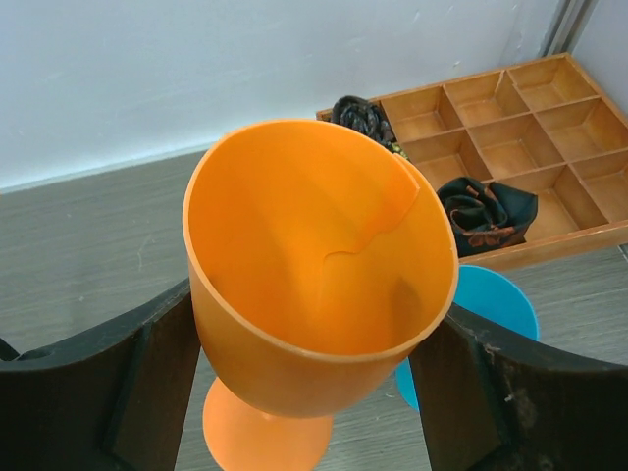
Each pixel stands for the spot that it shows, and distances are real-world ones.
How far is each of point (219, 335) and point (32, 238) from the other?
58.1cm

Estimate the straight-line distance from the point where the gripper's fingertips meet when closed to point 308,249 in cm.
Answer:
1.5

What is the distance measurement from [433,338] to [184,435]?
36.0cm

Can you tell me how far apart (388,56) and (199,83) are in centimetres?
25.8

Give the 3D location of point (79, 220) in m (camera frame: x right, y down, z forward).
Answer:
(-0.328, -0.028, 0.548)

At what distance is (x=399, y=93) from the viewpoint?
51.3cm

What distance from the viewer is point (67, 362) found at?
0.217ft

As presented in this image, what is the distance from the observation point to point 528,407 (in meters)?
0.063

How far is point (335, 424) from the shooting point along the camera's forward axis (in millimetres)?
370

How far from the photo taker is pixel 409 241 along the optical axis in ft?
0.415

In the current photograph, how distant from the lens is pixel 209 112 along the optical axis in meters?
0.556

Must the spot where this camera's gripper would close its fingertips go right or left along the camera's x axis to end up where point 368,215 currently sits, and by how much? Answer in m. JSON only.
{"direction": "right", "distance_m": 0.024}

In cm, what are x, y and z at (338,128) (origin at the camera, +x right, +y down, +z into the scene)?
(1.0, -3.7, 12.7)

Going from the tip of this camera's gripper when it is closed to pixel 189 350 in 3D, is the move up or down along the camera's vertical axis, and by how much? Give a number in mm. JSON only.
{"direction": "down", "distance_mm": 18}

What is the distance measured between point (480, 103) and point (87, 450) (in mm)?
592

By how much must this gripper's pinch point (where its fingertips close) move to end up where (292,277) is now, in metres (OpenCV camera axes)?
(-0.004, -0.002, 0.011)

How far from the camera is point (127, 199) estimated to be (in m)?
0.554

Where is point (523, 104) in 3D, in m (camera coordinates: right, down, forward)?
(0.268, -0.169, 0.477)

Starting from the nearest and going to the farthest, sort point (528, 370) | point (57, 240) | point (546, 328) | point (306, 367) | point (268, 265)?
point (528, 370), point (306, 367), point (268, 265), point (546, 328), point (57, 240)

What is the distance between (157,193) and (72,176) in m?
0.164

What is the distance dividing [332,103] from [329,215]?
47.1cm

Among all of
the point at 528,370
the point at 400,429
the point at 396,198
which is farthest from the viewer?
the point at 400,429

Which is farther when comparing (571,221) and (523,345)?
(571,221)

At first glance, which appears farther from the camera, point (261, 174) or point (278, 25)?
point (278, 25)

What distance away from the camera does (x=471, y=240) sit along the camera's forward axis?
0.371 m

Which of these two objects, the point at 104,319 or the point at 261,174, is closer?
the point at 261,174

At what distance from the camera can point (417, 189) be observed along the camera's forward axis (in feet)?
0.396
